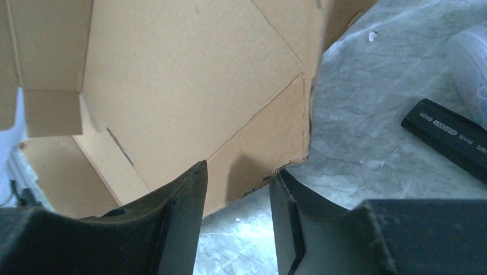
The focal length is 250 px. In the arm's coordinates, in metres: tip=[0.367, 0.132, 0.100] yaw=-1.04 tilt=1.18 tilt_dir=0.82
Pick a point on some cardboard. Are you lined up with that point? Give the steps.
Cardboard: at (201, 67)
Spot straight below the gripper: (248, 168)
Error right in the image ~ -0.039 m
Error up in the image ~ 0.080 m
Image right, in the arm's axes = (cos(yaw), sin(yaw)) = (cos(-1.04), sin(-1.04)) = (0.506, -0.862)
Image up, in the arm's axes = (-sin(yaw), cos(yaw)) = (0.862, 0.506)
Move = error right * image right + error up * image up = -0.039 * (0.506, -0.862) + 0.080 * (0.862, 0.506) = (0.049, 0.074) m
Target = tip + move = (0.367, 0.132) + (0.049, 0.074) = (0.416, 0.206) m
Length of the move = sqrt(0.049**2 + 0.074**2) = 0.089 m
Lined up (within 0.02 m)? 0.089 >= 0.02, so no
